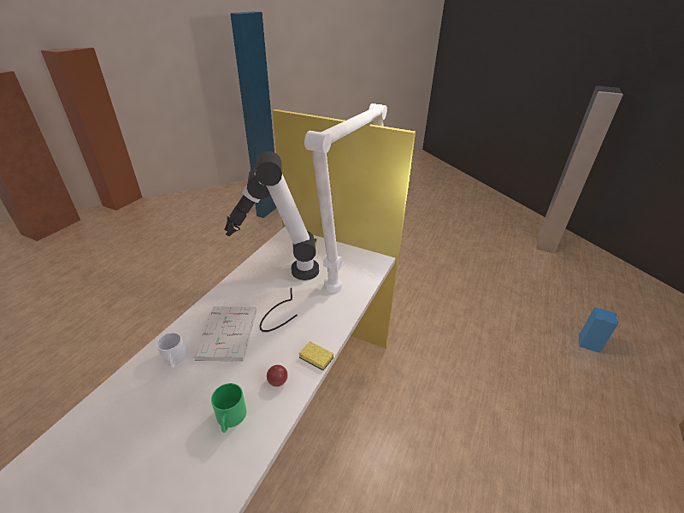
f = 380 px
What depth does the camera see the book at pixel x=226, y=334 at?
~4.4 feet

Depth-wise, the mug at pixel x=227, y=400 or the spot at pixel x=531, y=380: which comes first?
the mug at pixel x=227, y=400

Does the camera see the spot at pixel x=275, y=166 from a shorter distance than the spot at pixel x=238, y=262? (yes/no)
yes

